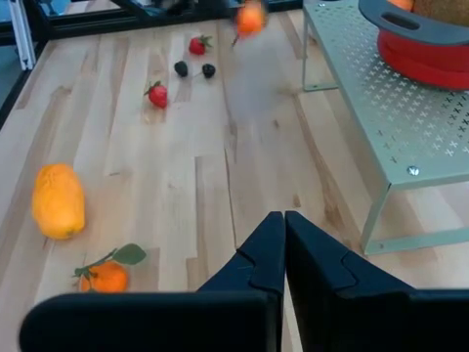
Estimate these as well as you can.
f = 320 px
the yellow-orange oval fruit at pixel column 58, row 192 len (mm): 94
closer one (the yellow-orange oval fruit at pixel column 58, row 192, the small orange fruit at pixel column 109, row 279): small orange fruit
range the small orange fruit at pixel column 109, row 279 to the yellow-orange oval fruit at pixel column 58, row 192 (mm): 130
